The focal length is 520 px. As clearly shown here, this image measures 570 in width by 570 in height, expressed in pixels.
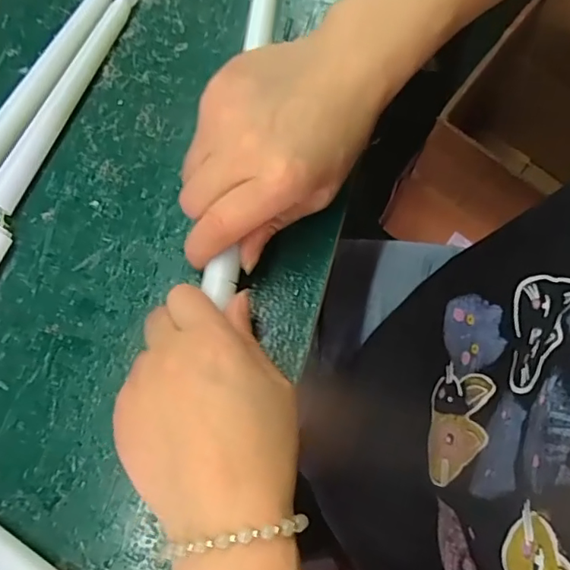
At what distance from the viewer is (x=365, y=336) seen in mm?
482

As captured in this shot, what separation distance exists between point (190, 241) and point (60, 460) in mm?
129

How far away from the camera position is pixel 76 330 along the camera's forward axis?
0.27m

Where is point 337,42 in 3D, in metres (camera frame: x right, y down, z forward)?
(0.024, -0.113, 0.248)

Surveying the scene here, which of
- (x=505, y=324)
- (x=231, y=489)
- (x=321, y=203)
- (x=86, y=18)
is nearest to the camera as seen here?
(x=231, y=489)

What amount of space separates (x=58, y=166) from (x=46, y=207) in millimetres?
26

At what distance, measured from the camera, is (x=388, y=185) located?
123.2cm

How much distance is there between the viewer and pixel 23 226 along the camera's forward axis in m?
0.29

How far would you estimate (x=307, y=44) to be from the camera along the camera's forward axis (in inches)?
9.85

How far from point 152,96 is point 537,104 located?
0.87 m

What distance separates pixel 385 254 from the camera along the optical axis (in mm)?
520

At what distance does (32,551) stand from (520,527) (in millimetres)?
243

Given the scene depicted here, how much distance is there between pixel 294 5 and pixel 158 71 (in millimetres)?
96

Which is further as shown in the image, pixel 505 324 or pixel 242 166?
pixel 505 324

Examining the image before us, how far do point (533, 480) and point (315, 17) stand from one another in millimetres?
296

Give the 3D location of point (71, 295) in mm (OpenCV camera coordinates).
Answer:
(-117, 6, 277)

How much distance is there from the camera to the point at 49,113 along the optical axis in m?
0.30

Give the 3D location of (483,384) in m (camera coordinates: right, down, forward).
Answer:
(0.141, 0.071, 0.372)

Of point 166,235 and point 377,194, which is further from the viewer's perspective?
point 377,194

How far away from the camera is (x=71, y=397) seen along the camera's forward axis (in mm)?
262

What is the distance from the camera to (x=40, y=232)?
0.29 m

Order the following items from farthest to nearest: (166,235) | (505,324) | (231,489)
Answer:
1. (505,324)
2. (166,235)
3. (231,489)
